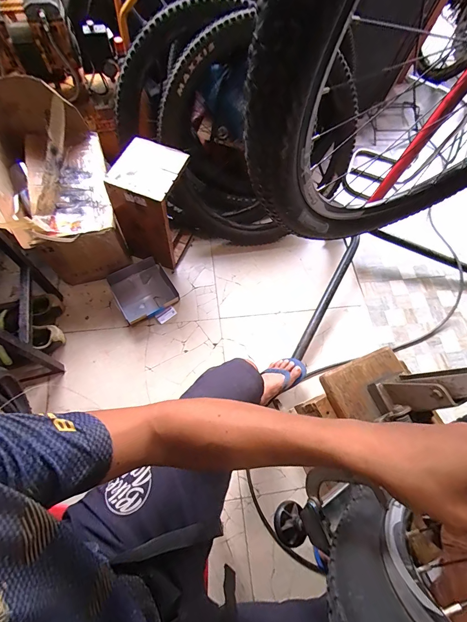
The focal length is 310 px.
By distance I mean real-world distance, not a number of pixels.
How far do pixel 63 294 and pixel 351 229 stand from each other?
1019 millimetres

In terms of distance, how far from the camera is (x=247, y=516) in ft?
3.015

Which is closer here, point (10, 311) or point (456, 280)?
point (10, 311)

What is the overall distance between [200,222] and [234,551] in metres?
1.136

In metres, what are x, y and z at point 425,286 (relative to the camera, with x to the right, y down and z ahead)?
(0.798, -0.100, 1.283)

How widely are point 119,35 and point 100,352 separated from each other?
104.7cm

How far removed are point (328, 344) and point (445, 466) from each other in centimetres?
96.7

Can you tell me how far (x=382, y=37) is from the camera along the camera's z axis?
128.8 centimetres

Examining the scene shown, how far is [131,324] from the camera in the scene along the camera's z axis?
1109mm

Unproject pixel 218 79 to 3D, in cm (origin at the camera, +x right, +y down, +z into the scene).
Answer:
(-5.3, -83.6, 111.4)

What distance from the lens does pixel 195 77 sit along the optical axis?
3.195 feet

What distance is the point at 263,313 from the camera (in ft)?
3.956

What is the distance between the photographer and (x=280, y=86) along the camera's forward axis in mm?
239

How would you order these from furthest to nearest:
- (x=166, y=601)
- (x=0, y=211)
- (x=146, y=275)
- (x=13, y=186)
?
(x=146, y=275)
(x=13, y=186)
(x=0, y=211)
(x=166, y=601)

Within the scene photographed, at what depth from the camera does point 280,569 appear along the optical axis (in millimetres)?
859

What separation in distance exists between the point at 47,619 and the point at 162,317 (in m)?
0.952

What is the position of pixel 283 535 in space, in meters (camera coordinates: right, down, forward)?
(0.072, 0.325, 0.446)

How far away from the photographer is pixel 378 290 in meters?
1.247

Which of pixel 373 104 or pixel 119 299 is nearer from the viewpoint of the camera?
pixel 119 299

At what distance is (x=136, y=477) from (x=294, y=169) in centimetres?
47.7

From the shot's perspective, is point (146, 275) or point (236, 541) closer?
point (236, 541)

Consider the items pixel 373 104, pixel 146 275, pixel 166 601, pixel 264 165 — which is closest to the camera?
pixel 264 165

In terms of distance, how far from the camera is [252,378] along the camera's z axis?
0.590 m
